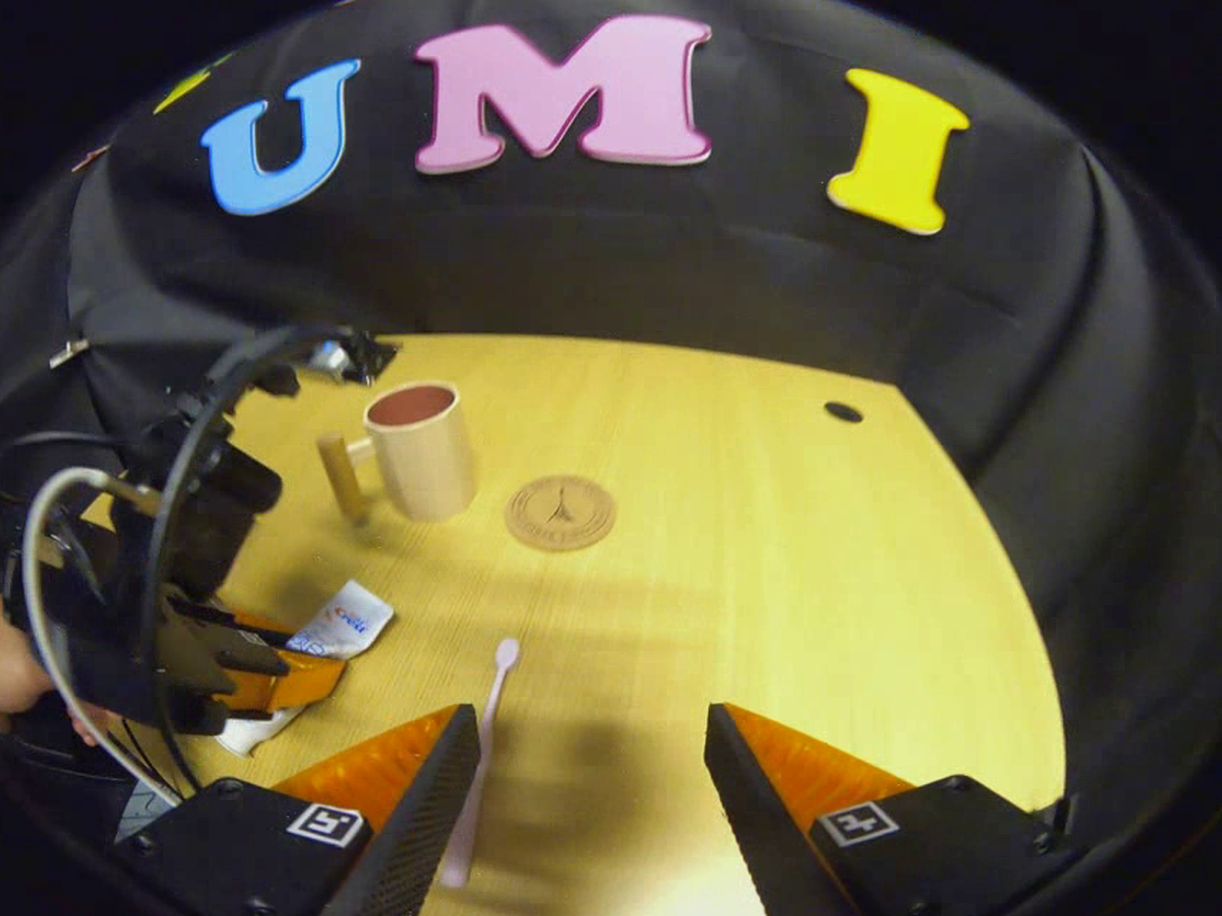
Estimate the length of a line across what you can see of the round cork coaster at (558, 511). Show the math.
True size ≈ 8.6 cm
Edge pixels: (505, 513), (614, 513)
Size in the image = 614 - 505 = 109 px
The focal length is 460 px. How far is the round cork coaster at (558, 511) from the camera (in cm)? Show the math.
Distance = focal length · true size / size in the image = 460 · 8.6 / 109 = 36.3 cm
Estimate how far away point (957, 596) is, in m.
0.27
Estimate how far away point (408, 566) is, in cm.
32.2
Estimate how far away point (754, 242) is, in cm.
44.9
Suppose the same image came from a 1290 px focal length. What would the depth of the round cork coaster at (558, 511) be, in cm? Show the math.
Distance = focal length · true size / size in the image = 1290 · 8.6 / 109 = 101.8 cm
